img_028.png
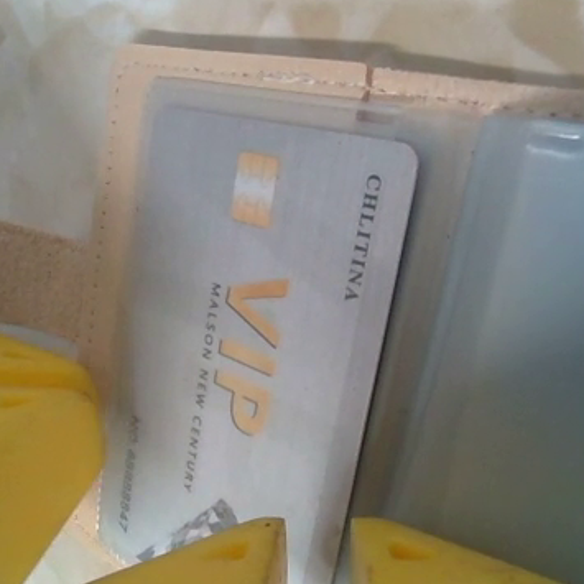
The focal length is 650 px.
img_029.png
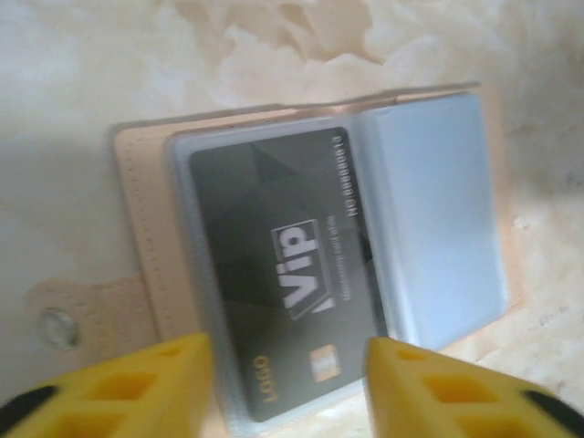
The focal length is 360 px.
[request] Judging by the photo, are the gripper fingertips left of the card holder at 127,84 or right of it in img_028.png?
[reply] right
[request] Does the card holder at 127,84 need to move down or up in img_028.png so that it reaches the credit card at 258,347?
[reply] down
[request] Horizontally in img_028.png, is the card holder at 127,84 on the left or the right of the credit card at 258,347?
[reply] left
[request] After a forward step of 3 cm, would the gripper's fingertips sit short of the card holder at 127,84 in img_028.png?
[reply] yes
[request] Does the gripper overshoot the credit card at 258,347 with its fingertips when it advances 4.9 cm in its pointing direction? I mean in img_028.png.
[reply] yes
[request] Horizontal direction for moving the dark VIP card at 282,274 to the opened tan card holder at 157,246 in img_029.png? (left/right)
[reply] left
